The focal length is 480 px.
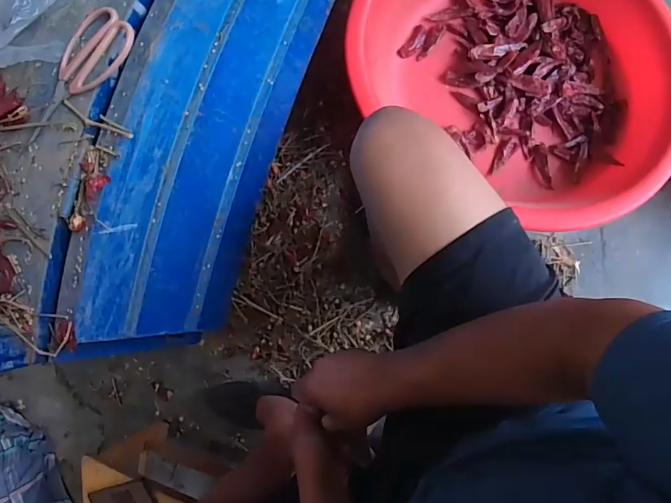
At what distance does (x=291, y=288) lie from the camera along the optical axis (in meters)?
0.982

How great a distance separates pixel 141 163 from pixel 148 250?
10.9cm

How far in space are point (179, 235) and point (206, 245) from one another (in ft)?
0.230

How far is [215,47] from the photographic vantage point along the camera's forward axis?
541 millimetres

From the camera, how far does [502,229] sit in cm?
44.4

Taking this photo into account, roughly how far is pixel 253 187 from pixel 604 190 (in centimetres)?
62.3

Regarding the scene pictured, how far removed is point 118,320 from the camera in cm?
51.1

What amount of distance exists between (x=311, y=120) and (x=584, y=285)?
25.88 inches

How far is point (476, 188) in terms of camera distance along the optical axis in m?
0.460

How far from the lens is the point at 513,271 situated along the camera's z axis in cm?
42.6

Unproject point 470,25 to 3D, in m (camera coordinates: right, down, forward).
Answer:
(0.272, -0.495, 0.916)

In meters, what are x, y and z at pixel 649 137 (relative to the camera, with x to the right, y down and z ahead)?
(0.579, -0.238, 0.746)

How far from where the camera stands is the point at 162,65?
46.8 cm

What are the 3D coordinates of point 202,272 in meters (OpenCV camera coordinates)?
(-0.187, 0.026, 0.652)

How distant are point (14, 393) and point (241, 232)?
1039 millimetres

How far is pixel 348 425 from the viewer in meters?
0.498

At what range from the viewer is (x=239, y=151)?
65.6 centimetres
